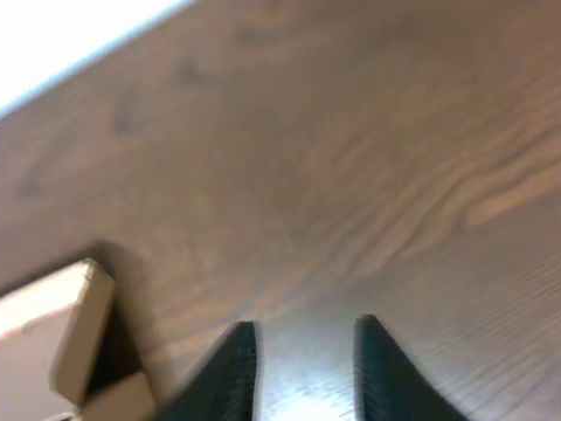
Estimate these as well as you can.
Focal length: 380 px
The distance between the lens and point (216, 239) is 0.400 meters.
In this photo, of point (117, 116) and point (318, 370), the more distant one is point (117, 116).
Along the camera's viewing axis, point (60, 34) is 0.398 meters out.
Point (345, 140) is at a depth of 0.376 meters.
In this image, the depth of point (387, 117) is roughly 0.368 meters.
